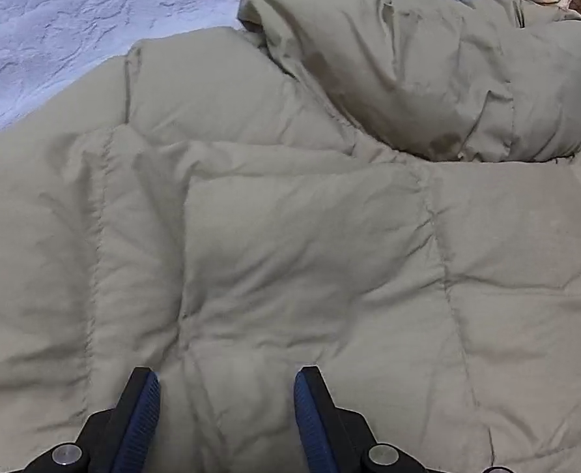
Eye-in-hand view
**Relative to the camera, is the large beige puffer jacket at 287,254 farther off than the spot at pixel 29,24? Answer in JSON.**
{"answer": false}

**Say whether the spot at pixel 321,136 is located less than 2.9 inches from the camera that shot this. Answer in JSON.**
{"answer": false}

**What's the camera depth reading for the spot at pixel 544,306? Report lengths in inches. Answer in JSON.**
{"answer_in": 5.5}

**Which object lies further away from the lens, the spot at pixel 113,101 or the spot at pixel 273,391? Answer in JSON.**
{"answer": "spot at pixel 113,101"}

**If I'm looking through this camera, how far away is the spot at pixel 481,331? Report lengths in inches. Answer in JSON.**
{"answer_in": 5.3}

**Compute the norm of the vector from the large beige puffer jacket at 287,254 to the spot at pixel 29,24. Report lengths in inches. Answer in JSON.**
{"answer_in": 9.4}

